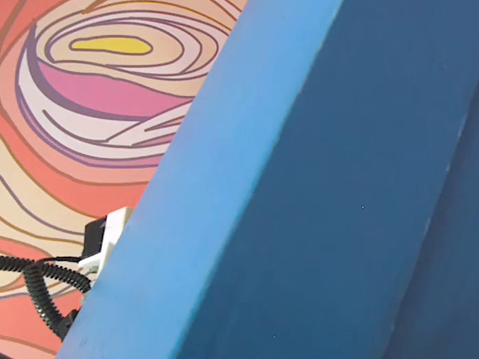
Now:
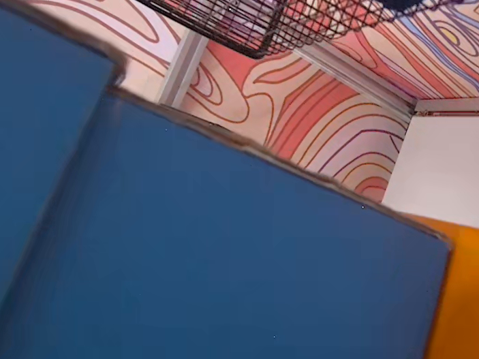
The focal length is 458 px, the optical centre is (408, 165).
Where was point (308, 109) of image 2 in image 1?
hidden
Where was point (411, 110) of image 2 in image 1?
hidden
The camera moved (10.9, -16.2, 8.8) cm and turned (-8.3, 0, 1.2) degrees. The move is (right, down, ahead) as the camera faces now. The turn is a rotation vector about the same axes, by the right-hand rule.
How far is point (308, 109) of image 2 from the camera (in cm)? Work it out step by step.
Same point in image 1: hidden, so can't triangulate
Estimated depth ≈ 80.7 cm
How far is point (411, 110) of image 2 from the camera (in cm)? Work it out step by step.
Same point in image 1: hidden, so can't triangulate
Estimated depth ≈ 87.3 cm
